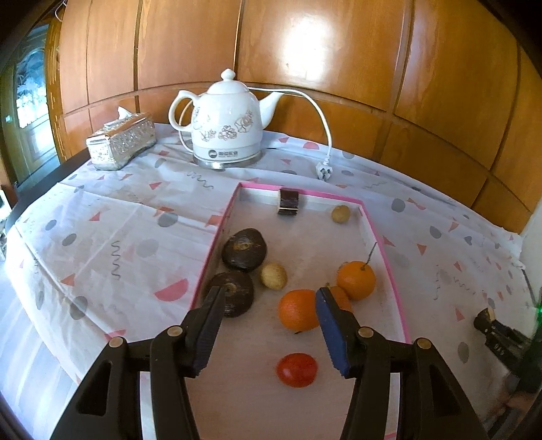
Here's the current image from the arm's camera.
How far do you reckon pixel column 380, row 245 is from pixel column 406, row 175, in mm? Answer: approx. 343 millimetres
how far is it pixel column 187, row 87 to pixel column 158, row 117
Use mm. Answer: approx. 154 millimetres
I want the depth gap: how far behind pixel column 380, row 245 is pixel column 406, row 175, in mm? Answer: approx. 207 millimetres
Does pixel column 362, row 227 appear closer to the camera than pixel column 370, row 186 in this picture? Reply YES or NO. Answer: YES
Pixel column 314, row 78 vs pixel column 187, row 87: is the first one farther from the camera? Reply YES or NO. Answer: NO
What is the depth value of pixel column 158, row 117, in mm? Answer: approx. 533 millimetres
